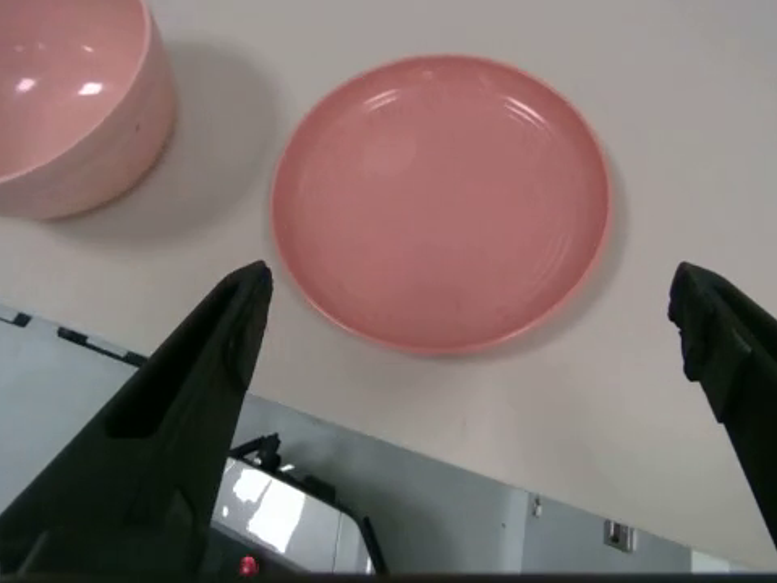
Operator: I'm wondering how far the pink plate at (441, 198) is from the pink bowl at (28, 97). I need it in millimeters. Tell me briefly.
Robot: Just about 254 millimetres.
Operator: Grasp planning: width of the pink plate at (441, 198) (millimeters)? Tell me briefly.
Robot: Somewhere near 170 millimetres.
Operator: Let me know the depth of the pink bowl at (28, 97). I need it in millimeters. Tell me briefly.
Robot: Around 313 millimetres.
